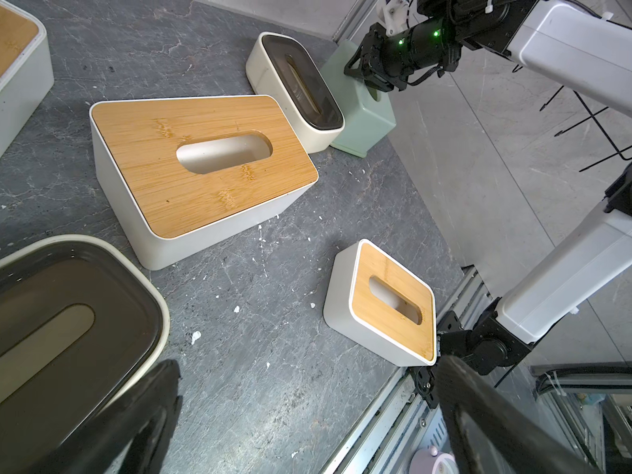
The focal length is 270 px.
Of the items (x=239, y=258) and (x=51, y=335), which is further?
(x=239, y=258)

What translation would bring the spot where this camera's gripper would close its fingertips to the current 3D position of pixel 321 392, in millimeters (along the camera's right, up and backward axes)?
(9, -139, -251)

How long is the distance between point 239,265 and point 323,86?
1.149 ft

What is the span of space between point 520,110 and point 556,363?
1.909 feet

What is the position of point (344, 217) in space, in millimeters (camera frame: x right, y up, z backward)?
(52, 35, -496)

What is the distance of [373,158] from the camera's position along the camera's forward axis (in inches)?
25.07

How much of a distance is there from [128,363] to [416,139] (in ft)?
2.532

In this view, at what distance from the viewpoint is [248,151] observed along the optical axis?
314 mm

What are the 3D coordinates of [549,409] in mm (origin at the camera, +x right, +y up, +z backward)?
(580, -401, -688)

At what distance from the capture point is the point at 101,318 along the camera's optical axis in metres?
0.194

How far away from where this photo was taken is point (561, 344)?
66.4 cm

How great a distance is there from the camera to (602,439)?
0.773 meters

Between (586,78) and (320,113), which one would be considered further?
(320,113)

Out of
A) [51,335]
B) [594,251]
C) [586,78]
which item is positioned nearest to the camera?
[51,335]

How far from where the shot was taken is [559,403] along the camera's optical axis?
2.358 feet

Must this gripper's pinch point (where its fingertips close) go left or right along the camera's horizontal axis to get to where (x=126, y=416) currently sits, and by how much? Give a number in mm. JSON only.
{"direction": "left", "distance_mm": 47}

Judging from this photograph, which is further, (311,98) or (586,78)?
(311,98)

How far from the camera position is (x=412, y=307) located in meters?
0.437

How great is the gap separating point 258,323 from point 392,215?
387mm

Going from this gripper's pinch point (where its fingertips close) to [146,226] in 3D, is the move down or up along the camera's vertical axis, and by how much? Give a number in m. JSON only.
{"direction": "up", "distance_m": 0.055}

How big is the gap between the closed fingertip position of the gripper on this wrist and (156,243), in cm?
18.5

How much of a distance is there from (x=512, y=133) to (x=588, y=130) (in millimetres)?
121

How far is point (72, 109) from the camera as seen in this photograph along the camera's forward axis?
0.289 m

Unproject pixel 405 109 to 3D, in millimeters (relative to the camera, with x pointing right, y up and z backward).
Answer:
(252, 338, -740)

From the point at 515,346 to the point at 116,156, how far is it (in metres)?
0.540

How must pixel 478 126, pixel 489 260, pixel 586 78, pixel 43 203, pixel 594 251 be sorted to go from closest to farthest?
1. pixel 43 203
2. pixel 586 78
3. pixel 594 251
4. pixel 478 126
5. pixel 489 260

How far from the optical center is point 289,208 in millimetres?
427
